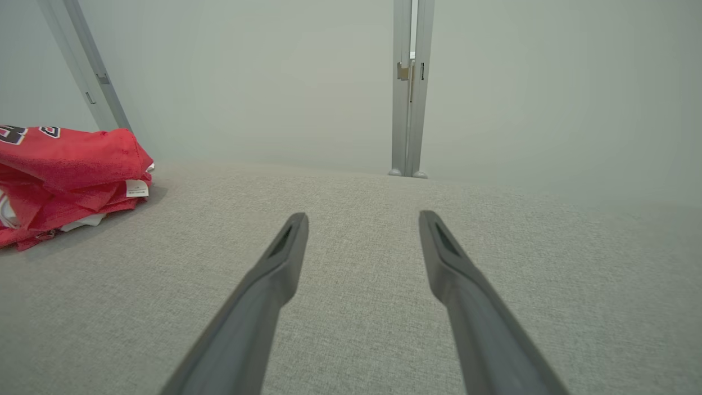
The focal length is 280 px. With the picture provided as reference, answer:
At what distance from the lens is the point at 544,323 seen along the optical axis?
211 mm

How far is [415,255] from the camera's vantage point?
27.8cm

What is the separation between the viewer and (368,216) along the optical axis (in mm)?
339

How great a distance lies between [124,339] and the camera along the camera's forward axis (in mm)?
223

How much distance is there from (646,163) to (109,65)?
150.3 cm

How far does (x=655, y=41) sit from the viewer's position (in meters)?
0.46

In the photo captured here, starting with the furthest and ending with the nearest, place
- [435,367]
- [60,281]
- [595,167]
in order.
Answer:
[595,167] → [60,281] → [435,367]

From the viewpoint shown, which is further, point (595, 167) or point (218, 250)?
point (595, 167)

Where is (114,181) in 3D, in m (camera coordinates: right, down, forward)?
(-0.313, -0.021, 0.361)

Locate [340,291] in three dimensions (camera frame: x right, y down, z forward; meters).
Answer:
(-0.009, 0.084, 0.246)

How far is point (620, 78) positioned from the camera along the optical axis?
50.6 centimetres

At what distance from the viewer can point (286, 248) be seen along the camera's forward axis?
0.09 meters

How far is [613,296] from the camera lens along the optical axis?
228 millimetres

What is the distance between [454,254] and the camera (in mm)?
87

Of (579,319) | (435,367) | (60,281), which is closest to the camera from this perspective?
(435,367)

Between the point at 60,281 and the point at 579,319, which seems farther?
the point at 60,281

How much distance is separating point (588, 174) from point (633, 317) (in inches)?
20.72

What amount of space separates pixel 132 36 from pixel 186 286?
3.014 ft

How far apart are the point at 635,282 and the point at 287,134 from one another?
764 mm

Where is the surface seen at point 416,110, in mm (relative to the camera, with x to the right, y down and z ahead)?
(158, -207, 662)

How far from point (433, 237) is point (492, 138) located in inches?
25.18

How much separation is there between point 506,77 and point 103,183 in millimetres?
720

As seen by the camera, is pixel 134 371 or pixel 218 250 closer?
pixel 134 371
